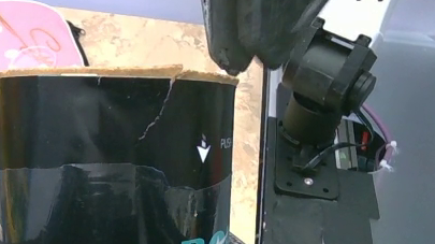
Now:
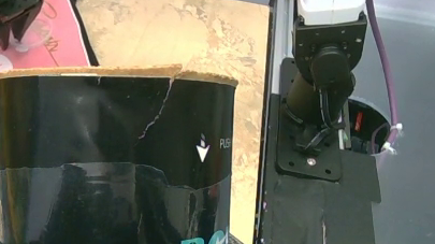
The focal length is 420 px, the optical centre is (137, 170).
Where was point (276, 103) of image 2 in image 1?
[273, 126]
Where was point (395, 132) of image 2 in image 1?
[391, 150]
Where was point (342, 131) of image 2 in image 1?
[339, 151]
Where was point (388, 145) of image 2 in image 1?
[384, 163]
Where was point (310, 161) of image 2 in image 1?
[308, 181]
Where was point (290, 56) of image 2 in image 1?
[285, 81]
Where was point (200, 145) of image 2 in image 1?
moved
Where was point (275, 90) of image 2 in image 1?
[272, 114]
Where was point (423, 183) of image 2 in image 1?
[421, 198]
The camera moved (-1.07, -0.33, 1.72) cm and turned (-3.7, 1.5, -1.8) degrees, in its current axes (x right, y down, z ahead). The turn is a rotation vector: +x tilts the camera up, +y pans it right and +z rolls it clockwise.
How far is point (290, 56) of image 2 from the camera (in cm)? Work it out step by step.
In image 1: (285, 81)
Lens distortion: small
Corrected for the turn = (285, 81) rotated by (3.7, -1.5, 1.8) degrees = (278, 58)
Shift in x = 278 - 290 = -12 px
Pixels from centre = 278 - 137 = 141 px
Depth = (focal length · move right - pixels from centre · move ahead) / shift = (420 · (-1.07) - 141 · 1.72) / (-12) = (-449.4 - 242.52) / (-12) = -691.92 / (-12) = 57.7 cm
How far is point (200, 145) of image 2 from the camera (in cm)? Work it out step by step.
In image 1: it moved, so can't triangulate
Depth ≈ 9.6 cm
